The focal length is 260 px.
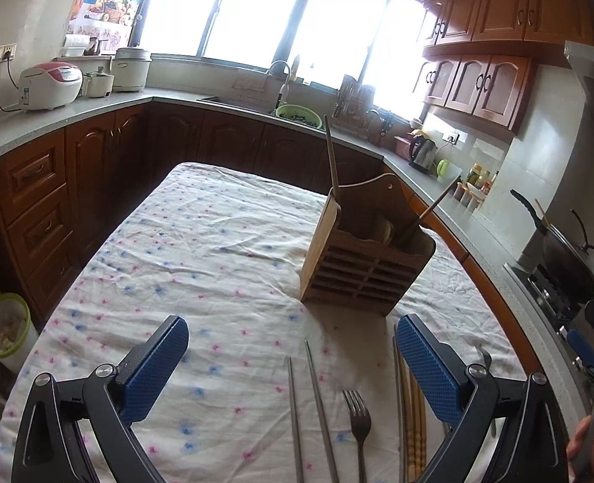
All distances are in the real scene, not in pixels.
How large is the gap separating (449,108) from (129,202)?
2.029 m

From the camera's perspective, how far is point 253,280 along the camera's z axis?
34.3cm

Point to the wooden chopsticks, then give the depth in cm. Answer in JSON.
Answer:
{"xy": [414, 432], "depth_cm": 20.8}

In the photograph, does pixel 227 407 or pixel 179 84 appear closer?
pixel 227 407

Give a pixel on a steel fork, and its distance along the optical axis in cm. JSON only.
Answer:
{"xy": [359, 421], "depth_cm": 21.1}

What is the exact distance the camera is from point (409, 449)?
0.621 feet

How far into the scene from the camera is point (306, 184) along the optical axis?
1504 mm

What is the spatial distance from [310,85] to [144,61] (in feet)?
3.854

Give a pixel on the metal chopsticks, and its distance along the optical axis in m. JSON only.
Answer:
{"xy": [295, 429], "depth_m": 0.195}

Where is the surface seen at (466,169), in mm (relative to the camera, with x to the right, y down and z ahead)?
(1088, -460, 1354)

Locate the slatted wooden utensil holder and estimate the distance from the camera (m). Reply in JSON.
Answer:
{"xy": [365, 257], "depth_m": 0.303}

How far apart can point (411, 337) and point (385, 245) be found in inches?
8.13

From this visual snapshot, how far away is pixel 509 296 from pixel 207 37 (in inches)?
95.36

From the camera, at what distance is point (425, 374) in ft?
0.269

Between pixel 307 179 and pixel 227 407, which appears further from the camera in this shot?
pixel 307 179

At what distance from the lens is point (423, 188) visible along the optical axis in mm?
1046

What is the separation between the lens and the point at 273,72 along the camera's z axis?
5.258ft

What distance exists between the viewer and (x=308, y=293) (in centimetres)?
33.6

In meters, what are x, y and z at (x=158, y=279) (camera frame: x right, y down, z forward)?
(-0.170, 0.047, 0.285)

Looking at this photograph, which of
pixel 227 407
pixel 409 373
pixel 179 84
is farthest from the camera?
pixel 179 84

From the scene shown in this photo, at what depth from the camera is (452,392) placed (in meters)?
0.061

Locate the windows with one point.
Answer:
(260, 9)
